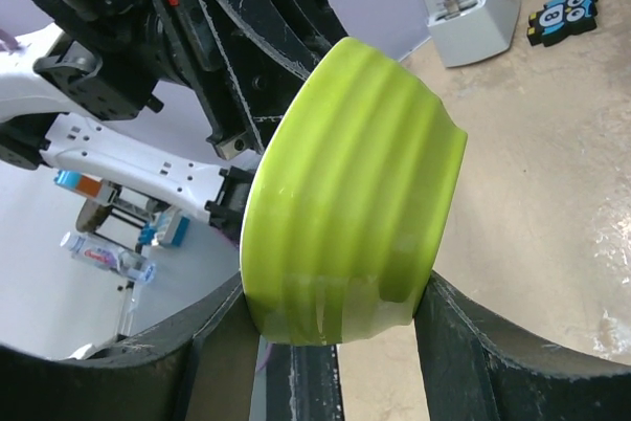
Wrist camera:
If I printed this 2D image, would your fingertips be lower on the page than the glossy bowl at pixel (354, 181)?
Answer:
yes
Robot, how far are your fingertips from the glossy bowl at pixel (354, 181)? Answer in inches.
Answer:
about 2.1 inches
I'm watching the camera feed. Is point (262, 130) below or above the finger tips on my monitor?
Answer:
above
